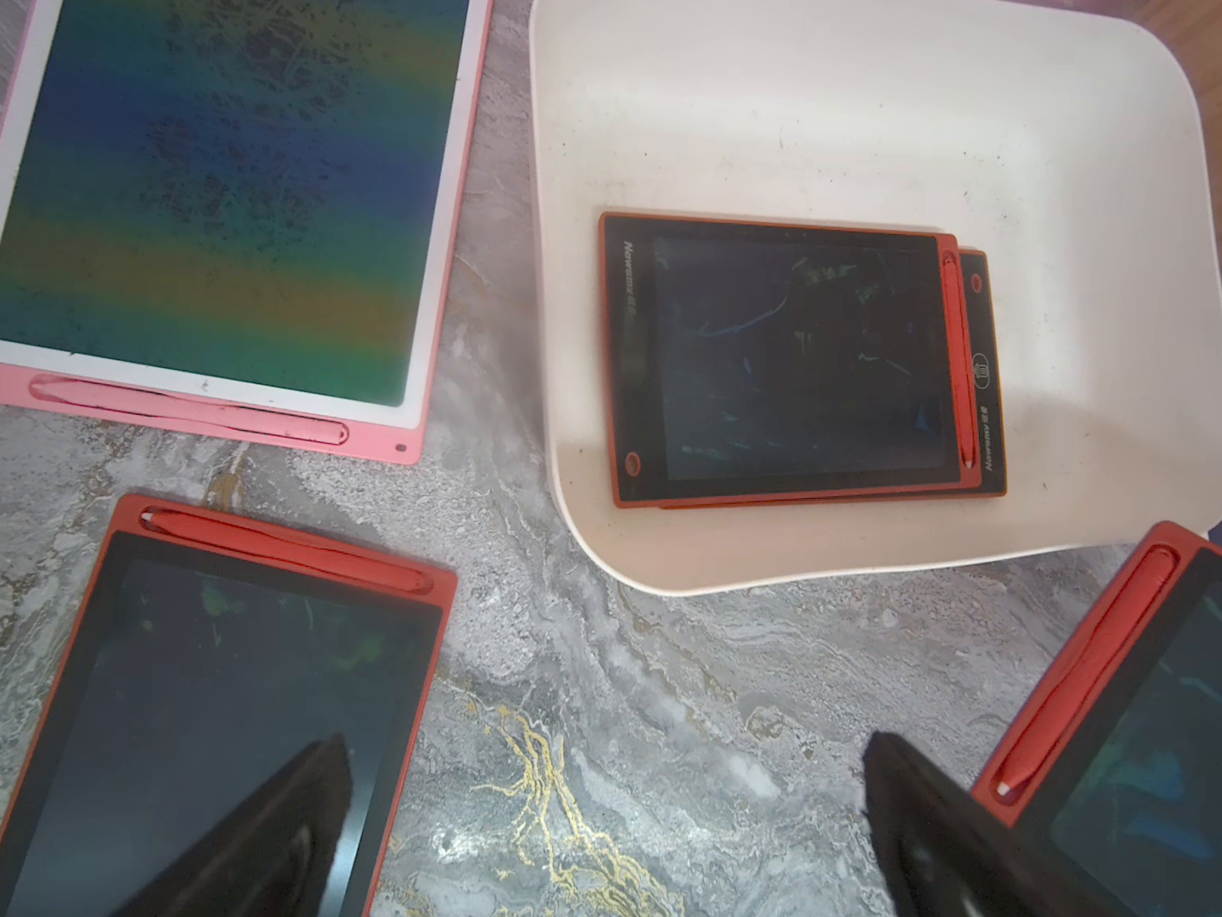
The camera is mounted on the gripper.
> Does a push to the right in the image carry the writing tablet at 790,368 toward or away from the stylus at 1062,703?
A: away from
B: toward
B: toward
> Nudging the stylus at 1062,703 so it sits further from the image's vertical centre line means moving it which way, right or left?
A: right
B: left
A: right
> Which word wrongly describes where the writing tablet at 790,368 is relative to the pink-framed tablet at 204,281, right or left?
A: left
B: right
A: left
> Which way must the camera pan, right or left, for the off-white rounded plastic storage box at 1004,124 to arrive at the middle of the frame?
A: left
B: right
B: right
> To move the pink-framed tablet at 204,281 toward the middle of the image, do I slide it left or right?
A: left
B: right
B: right
